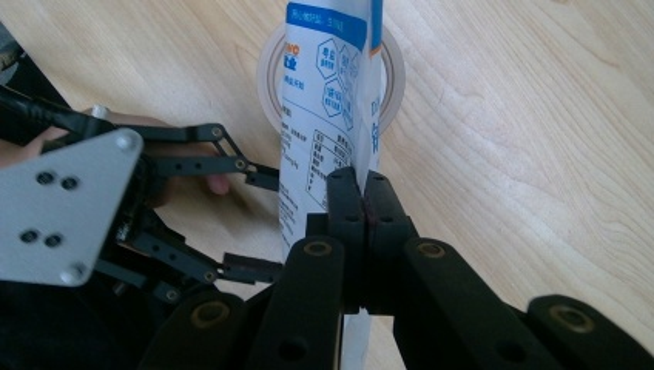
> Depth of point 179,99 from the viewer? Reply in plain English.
Point 179,99 appears at a camera distance of 27.2 centimeters.
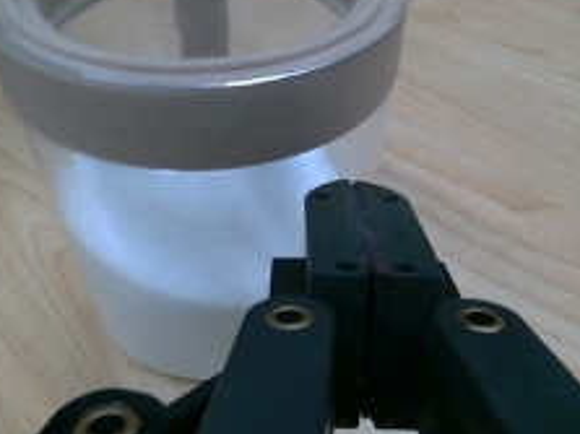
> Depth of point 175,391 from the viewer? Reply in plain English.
Point 175,391 appears at a camera distance of 14.1 centimeters.
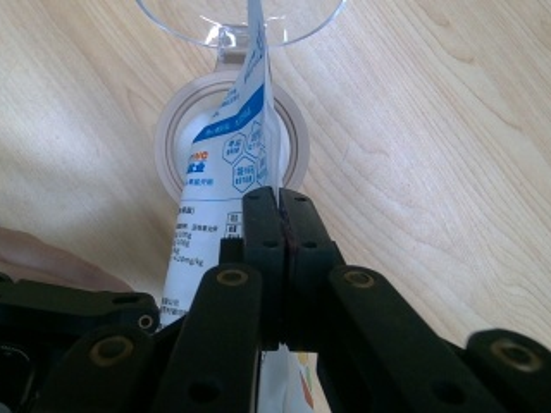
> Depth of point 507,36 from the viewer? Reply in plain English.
Point 507,36 appears at a camera distance of 29.9 centimeters.
